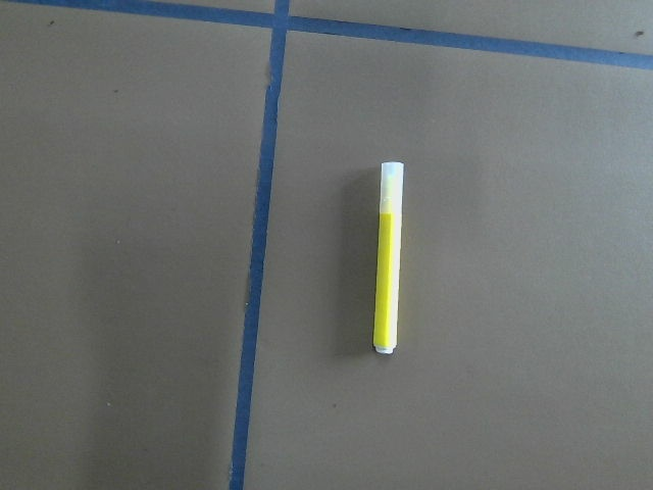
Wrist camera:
Question: What's the spatial distance between the yellow pen at (387, 257) and point (512, 150)?
Answer: approx. 0.122 meters

Question: How far is the yellow pen at (387, 257) from where the picture was taken?
Answer: approx. 0.330 meters

Question: What depth would a depth sensor at the camera report for point (368, 448)?
Answer: approx. 0.342 meters

Question: Work out how far point (413, 81) is from the camera's viewpoint.
Answer: approx. 0.340 meters

